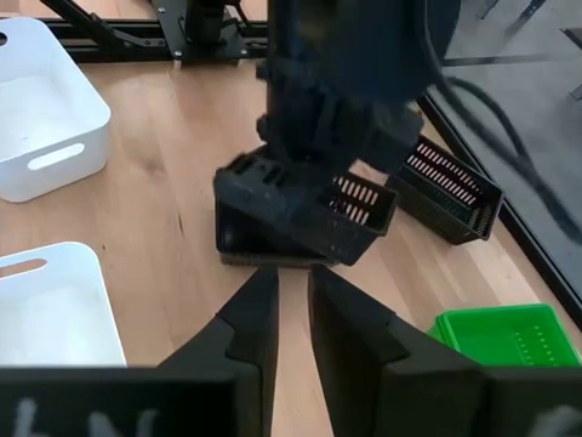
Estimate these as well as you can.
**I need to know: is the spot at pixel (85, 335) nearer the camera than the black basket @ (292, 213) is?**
no

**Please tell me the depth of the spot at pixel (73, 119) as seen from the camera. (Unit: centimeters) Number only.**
47.7

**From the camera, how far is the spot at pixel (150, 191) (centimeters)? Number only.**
46.7

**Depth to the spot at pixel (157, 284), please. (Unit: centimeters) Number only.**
40.6

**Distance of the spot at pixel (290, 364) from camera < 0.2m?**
no

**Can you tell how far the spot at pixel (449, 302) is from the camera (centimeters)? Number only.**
51.1

